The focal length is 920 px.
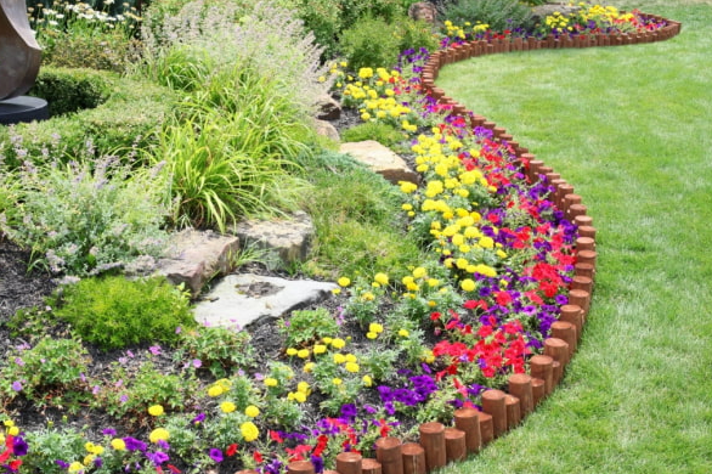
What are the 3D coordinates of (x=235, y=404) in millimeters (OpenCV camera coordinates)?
(-495, 683, 3745)

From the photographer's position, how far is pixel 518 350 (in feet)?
13.7

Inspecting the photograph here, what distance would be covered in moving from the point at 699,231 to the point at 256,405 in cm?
343

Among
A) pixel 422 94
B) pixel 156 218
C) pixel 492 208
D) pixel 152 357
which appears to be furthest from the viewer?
pixel 422 94

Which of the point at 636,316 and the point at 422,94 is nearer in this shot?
the point at 636,316

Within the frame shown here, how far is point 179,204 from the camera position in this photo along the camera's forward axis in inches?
204

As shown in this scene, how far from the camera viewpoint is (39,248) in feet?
15.0

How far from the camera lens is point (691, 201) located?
6.38 meters

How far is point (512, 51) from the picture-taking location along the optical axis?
12.1 m

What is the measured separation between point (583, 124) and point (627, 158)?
1100 mm

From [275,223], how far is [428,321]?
123 centimetres

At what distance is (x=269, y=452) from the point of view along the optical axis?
359cm

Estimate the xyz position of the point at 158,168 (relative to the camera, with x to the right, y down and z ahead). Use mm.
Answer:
(-1065, -370, 4953)

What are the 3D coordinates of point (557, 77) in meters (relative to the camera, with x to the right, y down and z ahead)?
(2.27, -1.80, 10.41)

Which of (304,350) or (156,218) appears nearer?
(304,350)

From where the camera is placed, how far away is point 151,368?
3.92 m

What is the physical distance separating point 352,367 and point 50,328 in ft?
4.92

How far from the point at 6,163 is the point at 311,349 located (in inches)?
94.6

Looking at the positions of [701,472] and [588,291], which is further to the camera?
[588,291]

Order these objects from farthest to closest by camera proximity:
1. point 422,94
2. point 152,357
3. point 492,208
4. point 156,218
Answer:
point 422,94 → point 492,208 → point 156,218 → point 152,357

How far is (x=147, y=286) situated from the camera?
14.5ft

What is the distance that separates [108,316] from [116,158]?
145 cm

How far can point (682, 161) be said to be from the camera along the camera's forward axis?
7.24 meters
